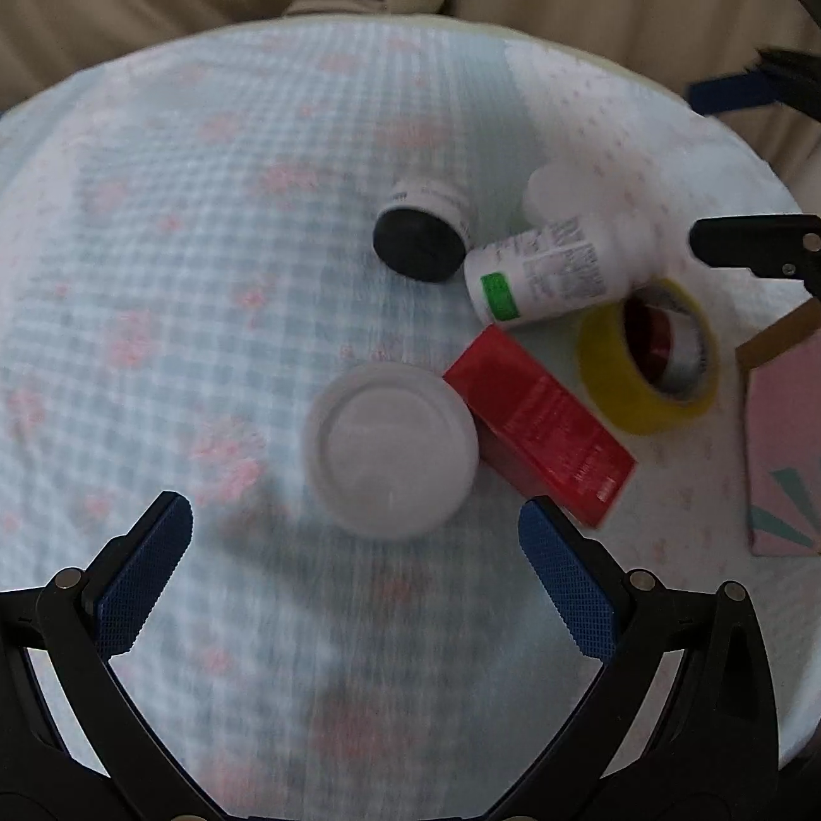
Please work out how wide the white-lidded jar is. Use a full sentence.

The breadth of the white-lidded jar is about 7.0 cm.

What's the distance from my viewpoint to the red box? Use a full sentence.

The distance between the camera and the red box comes out to 16.5 cm.

Hey, which is nearer the camera, the white-lidded jar or the yellow tape roll? Use a full sentence.

Of the white-lidded jar and the yellow tape roll, the camera is closer to the white-lidded jar.

